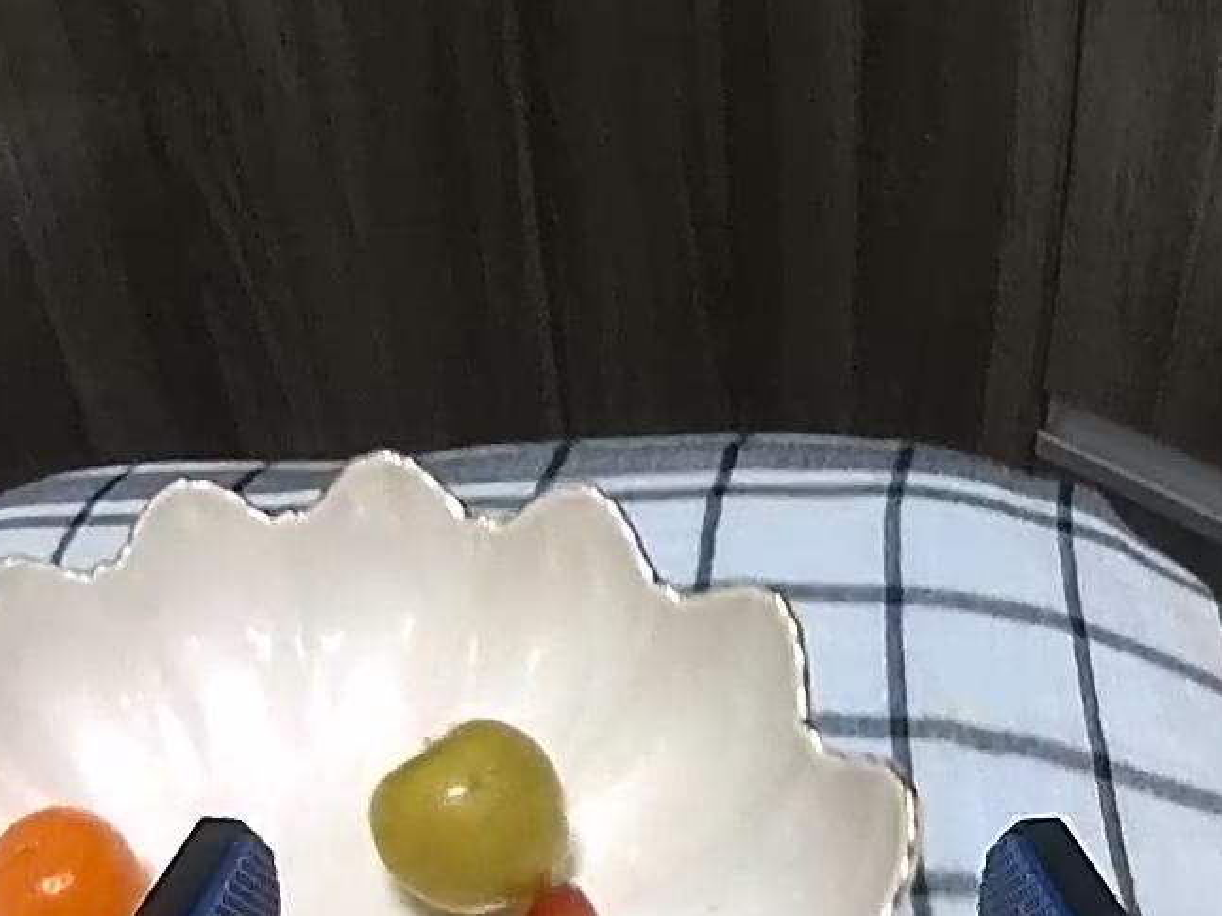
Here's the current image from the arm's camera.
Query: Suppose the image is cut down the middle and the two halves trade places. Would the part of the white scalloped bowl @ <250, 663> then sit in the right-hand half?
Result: yes
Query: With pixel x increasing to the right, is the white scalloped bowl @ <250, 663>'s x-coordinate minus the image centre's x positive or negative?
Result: negative
